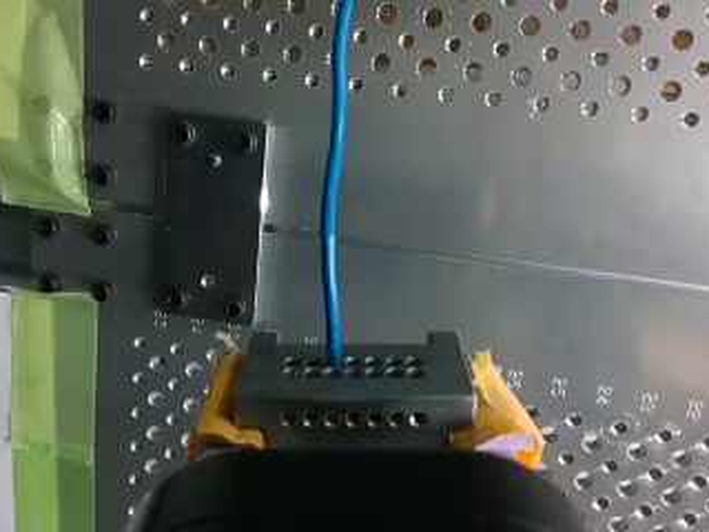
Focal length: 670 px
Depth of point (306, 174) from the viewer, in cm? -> 31.2
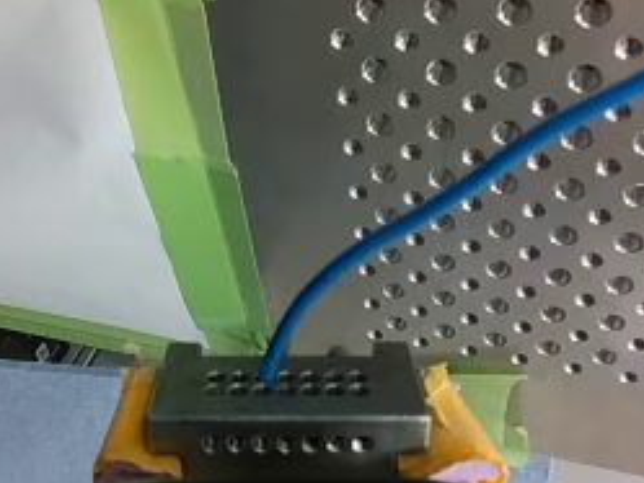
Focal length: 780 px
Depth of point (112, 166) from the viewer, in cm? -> 31.8
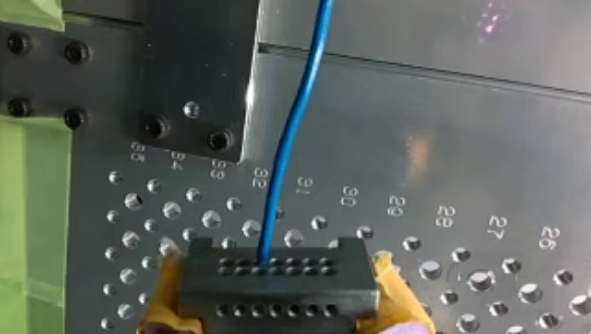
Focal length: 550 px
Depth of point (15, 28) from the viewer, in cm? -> 25.4
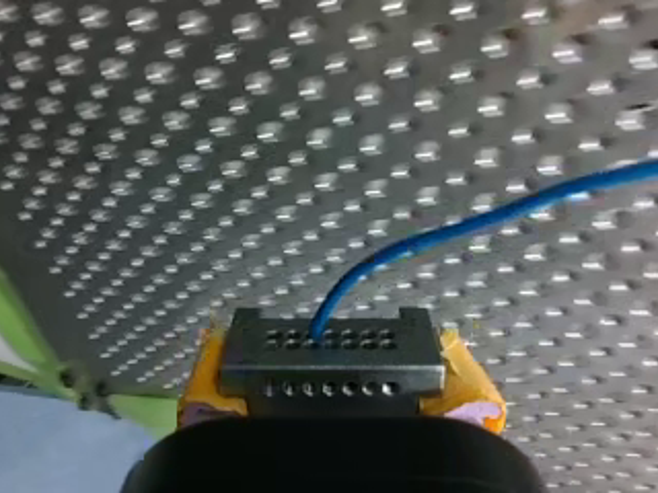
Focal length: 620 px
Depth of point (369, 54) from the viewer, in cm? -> 19.8
